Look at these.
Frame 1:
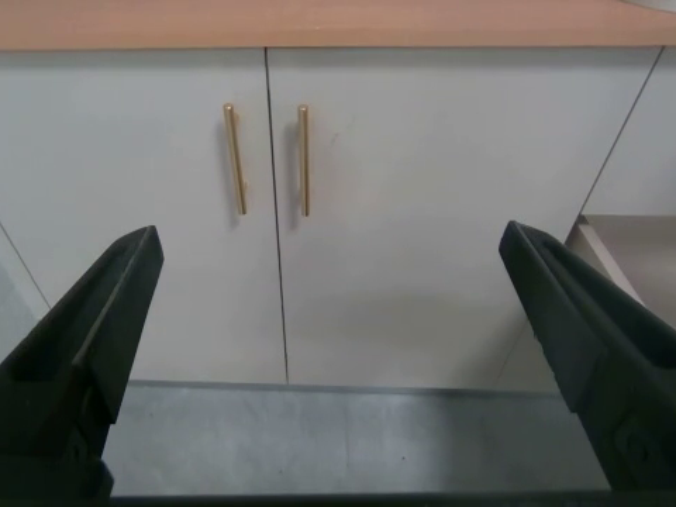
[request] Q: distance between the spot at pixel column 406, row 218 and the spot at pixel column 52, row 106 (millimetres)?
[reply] 419
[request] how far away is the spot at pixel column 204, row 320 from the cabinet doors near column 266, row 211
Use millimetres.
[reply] 248
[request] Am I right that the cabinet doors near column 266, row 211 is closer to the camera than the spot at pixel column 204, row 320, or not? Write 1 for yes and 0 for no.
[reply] 1
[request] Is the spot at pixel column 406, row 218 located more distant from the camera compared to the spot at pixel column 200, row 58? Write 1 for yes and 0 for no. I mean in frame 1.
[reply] 1
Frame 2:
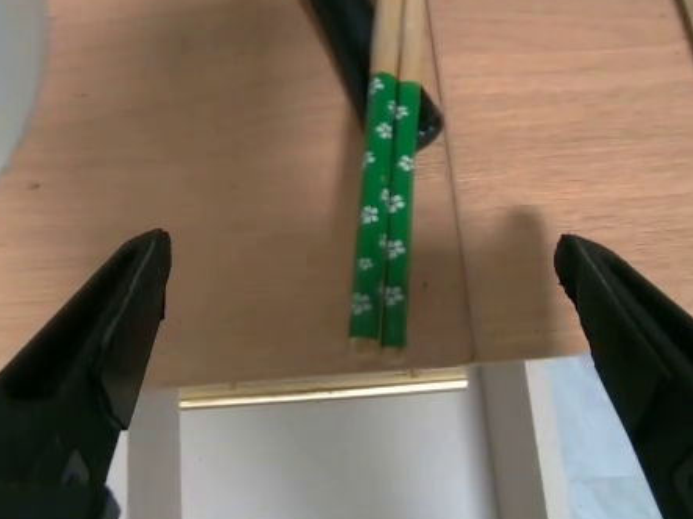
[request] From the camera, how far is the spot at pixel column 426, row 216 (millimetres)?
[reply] 161
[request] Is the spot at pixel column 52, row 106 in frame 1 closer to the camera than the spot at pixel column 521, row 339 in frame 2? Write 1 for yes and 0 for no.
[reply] 0
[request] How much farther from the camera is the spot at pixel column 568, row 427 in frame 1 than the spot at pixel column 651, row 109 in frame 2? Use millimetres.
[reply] 775
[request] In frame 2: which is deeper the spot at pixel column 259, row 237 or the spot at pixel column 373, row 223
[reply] spot at pixel column 259, row 237
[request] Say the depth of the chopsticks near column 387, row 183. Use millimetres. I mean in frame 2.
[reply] 143
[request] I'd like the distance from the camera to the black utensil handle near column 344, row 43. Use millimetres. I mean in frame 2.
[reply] 164
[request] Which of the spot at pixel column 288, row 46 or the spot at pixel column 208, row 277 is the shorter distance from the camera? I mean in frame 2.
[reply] spot at pixel column 208, row 277
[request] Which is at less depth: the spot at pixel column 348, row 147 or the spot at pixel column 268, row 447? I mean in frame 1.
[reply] spot at pixel column 348, row 147
